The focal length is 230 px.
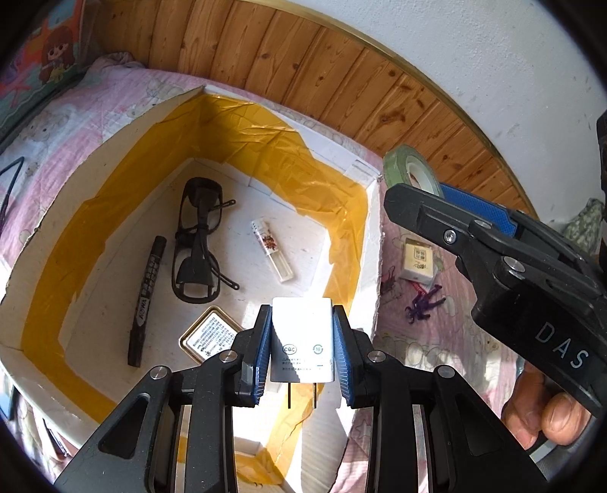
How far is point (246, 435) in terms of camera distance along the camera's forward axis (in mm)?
168

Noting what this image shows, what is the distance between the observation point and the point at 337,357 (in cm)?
9.0

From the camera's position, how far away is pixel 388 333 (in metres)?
0.290

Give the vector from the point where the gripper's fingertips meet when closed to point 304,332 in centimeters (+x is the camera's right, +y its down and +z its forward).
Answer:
(0.2, 0.2, -3.0)

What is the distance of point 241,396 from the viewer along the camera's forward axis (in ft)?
0.200

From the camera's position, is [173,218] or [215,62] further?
[215,62]

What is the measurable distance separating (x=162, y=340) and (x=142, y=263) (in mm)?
80

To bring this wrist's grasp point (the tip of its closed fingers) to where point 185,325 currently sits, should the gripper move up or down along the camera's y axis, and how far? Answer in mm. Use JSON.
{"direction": "down", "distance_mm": 36}

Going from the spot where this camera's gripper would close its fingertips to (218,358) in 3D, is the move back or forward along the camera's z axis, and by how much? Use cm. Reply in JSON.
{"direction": "back", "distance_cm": 5.9}

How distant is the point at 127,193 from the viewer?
0.568 ft

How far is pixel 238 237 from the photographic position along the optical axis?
0.855 ft

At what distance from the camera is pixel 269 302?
9.56 inches

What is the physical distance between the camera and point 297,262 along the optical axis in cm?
27.9

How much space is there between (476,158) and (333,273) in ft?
1.694

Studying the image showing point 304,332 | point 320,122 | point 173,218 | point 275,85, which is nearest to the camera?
point 304,332

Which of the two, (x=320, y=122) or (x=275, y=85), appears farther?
(x=320, y=122)

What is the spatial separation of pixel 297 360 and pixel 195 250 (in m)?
0.158

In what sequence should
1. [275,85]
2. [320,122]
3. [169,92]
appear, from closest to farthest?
[169,92]
[275,85]
[320,122]

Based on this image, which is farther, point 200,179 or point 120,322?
point 200,179

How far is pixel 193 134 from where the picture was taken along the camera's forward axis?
237mm

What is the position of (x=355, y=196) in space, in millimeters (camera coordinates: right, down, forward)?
(62, -62, 254)

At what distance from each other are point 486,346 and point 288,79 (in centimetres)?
75.7

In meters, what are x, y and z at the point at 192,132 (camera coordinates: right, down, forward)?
(-0.129, -0.141, 0.232)

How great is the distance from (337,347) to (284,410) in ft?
0.436

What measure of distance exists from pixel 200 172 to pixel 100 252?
161 millimetres

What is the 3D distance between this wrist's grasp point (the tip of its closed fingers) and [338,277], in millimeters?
95

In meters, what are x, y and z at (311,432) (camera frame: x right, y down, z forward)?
(0.008, 0.124, 0.124)
